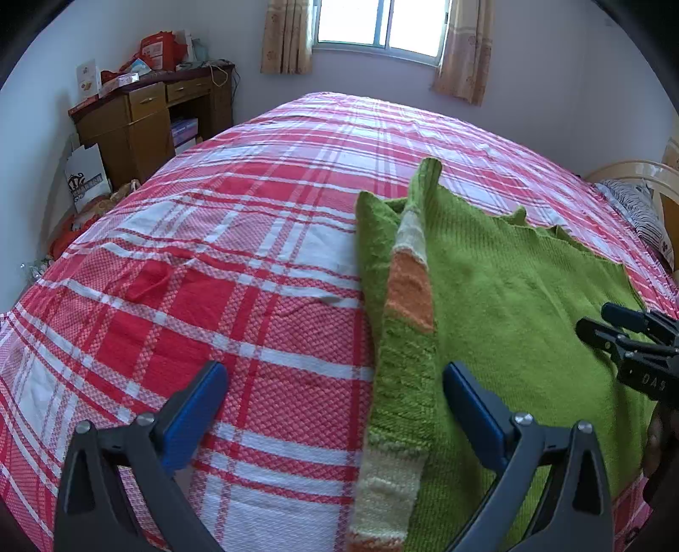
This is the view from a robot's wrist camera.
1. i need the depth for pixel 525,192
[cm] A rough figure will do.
About 33 cm from the camera.
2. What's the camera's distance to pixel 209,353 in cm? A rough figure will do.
Approximately 11 cm.
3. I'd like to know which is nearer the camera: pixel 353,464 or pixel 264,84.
Pretty sure it's pixel 353,464.
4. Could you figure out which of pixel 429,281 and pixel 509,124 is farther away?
My answer is pixel 509,124.
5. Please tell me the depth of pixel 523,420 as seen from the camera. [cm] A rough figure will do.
6 cm or so.
